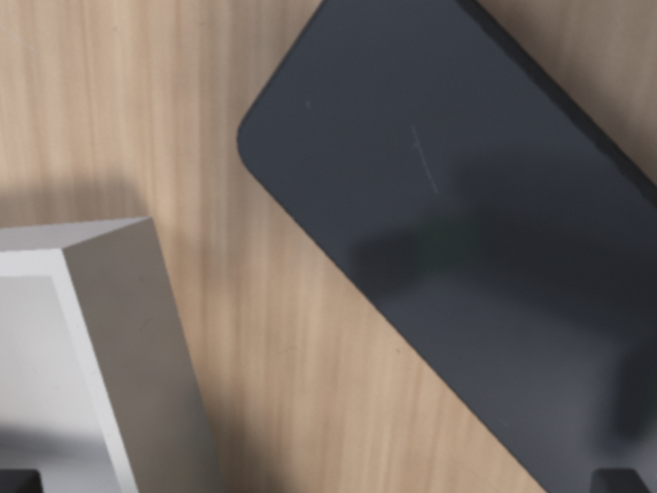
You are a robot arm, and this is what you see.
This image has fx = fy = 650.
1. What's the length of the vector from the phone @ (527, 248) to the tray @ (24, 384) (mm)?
209 mm
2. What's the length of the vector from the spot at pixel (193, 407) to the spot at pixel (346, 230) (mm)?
92 mm
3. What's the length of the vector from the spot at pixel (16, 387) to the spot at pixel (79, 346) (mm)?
99 mm
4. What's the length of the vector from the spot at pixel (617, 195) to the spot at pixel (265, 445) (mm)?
138 mm
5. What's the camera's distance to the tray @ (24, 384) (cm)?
26.2 cm
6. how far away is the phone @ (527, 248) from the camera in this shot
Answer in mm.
142 mm
